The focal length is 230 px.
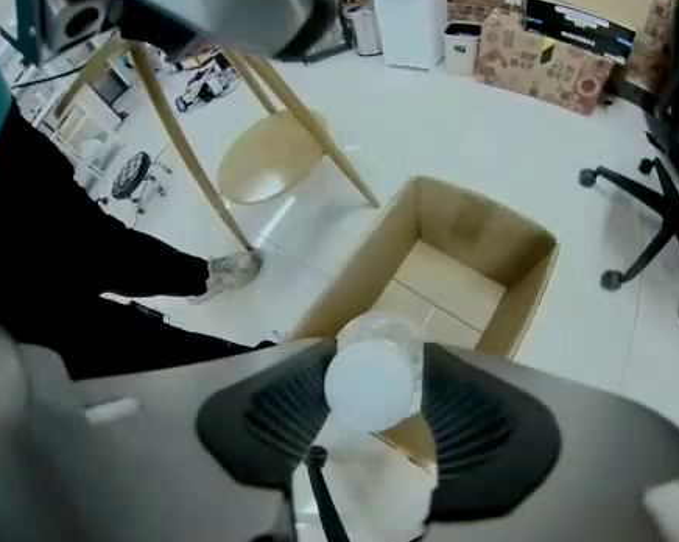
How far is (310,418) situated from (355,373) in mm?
28

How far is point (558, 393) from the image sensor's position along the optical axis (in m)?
0.046

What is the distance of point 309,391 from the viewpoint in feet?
0.300

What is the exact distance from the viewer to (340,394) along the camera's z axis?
95 millimetres

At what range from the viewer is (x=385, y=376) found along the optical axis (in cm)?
9.2

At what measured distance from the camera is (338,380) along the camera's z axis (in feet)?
0.313

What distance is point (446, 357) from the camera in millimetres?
86

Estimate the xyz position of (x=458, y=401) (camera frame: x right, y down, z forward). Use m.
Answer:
(0.040, 0.048, 0.075)

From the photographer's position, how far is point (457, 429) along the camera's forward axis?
7.7 centimetres

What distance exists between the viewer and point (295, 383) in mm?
82

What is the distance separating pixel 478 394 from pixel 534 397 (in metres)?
0.018

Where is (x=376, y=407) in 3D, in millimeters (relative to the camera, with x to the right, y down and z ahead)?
(13, 56, 91)

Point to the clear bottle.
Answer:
[374, 382]
